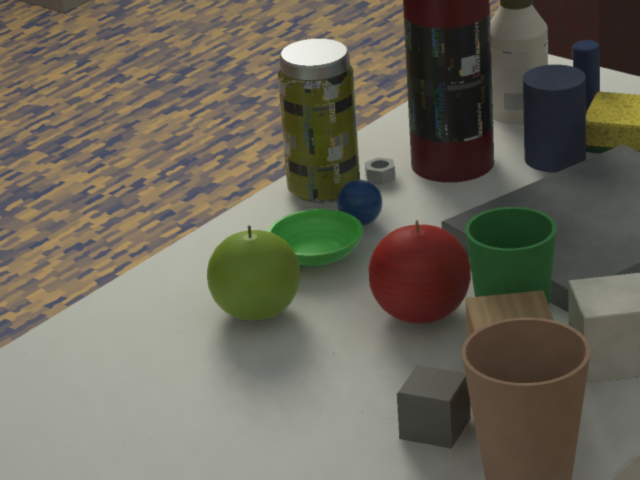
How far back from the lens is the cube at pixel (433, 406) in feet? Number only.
4.9
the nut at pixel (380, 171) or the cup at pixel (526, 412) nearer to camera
cup
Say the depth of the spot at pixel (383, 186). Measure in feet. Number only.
6.2
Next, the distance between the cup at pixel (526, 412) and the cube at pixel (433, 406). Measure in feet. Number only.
0.4
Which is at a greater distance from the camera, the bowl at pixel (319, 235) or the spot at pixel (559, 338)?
bowl at pixel (319, 235)
